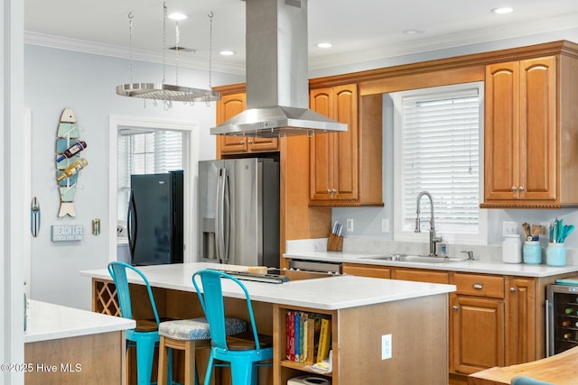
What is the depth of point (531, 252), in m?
5.004
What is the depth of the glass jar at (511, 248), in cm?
510.2
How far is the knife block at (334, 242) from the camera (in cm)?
644.9
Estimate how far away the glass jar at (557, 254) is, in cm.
487.9
